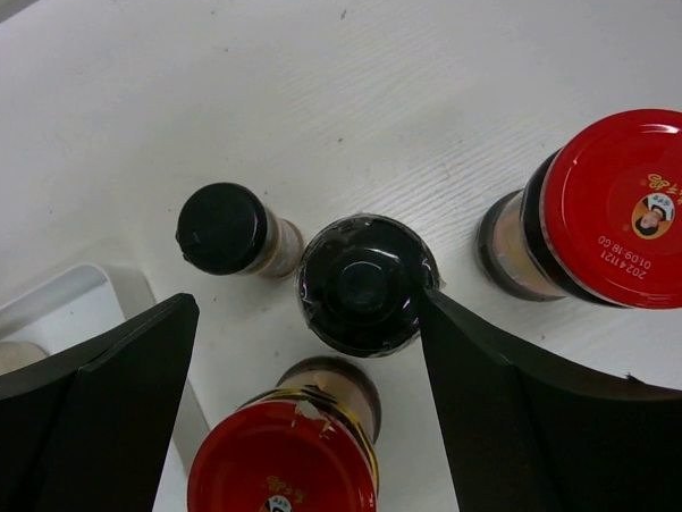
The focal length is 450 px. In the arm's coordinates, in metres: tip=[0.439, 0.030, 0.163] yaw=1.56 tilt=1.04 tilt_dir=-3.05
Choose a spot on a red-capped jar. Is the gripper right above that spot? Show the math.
Red-capped jar: pixel (589, 233)
Spot straight below the gripper: (319, 303)
Offset right in the image ≈ 0.092 m
Offset up in the image ≈ 0.020 m
Image right, in the arm's axes = (cos(yaw), sin(yaw)) = (cos(1.56), sin(1.56)) = (0.011, 1.000)
Image up, in the arm's axes = (-sin(yaw), cos(yaw)) = (-1.000, 0.011)
Move = offset right * image right + offset up * image up = 0.092 * (0.011, 1.000) + 0.020 * (-1.000, 0.011) = (-0.019, 0.092) m
New position = tip + move = (0.439, 0.030) + (-0.019, 0.092) = (0.420, 0.122) m
Distance to move = sqrt((-0.019)^2 + 0.092^2) = 0.094 m
Lined up (within 0.02 m)? 0.094 >= 0.02, so no
